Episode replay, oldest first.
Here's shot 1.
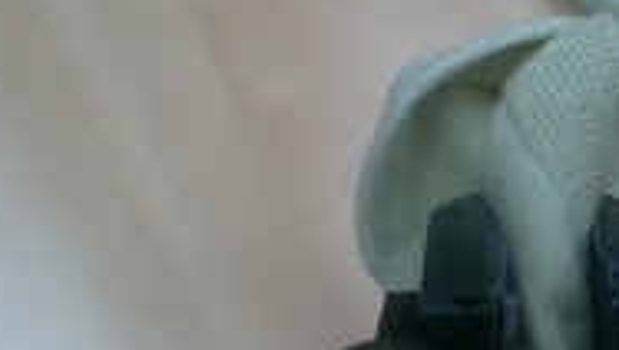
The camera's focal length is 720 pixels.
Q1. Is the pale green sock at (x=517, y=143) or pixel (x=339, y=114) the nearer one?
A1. pale green sock at (x=517, y=143)

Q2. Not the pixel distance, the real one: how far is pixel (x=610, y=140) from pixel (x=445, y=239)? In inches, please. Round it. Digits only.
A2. 1

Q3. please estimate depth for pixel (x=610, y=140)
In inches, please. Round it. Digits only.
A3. 4

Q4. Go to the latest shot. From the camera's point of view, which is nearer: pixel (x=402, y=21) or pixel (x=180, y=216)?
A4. pixel (x=180, y=216)

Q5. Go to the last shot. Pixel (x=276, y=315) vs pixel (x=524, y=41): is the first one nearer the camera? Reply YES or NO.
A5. NO

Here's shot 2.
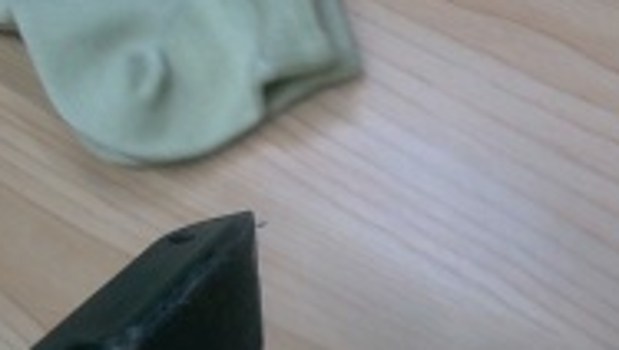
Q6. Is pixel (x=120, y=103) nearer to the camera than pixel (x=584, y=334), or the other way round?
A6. pixel (x=584, y=334)

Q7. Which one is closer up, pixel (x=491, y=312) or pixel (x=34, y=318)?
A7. pixel (x=491, y=312)

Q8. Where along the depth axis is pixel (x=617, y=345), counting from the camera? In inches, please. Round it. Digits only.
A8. 5

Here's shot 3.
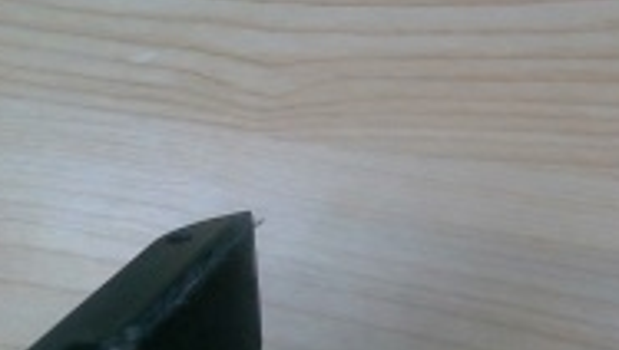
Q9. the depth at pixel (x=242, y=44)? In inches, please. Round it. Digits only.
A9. 7

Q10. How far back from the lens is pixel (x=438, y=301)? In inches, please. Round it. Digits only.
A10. 5

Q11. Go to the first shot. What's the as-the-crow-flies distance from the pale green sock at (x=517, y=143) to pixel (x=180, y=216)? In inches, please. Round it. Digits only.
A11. 5

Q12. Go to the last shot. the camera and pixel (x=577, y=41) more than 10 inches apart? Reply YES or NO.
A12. NO

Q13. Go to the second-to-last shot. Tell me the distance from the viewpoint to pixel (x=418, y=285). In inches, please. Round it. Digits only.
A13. 6

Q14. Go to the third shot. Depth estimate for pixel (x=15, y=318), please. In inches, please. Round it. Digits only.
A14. 5

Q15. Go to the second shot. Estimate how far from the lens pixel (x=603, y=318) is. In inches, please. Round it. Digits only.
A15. 5

